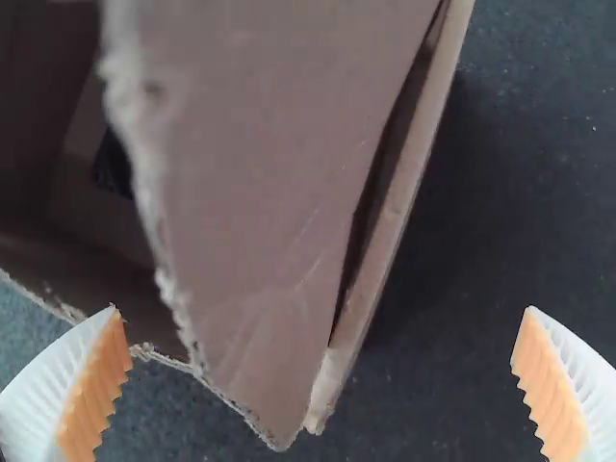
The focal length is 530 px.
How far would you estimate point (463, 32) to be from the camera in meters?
0.117

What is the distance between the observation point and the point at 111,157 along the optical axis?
227mm

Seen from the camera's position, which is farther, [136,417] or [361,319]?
[136,417]

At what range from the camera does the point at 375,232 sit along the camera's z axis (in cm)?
12.0

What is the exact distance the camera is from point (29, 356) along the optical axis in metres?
0.239

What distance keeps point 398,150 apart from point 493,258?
0.327 ft

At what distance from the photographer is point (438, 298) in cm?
20.4

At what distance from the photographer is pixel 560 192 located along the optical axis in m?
0.194

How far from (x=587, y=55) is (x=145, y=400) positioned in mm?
255

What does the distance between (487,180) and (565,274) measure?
0.167 feet

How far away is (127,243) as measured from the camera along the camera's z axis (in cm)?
22.6

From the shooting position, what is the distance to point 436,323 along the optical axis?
0.203 meters

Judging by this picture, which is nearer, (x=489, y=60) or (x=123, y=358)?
(x=123, y=358)

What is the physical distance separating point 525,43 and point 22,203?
0.238 meters

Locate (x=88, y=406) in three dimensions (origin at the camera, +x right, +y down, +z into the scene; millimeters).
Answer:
(-51, 37, 105)

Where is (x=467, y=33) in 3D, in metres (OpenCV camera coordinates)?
(0.065, -0.090, 0.202)

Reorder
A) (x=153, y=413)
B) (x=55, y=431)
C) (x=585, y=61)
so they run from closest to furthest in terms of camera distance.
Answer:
1. (x=55, y=431)
2. (x=585, y=61)
3. (x=153, y=413)

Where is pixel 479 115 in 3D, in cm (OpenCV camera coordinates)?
(6.7, -5.1, 20.1)

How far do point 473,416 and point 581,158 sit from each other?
0.382 ft

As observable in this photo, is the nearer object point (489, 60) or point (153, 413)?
point (489, 60)

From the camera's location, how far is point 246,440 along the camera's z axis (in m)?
0.216

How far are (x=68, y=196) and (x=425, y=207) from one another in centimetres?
16.5

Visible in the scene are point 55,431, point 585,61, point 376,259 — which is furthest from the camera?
point 585,61
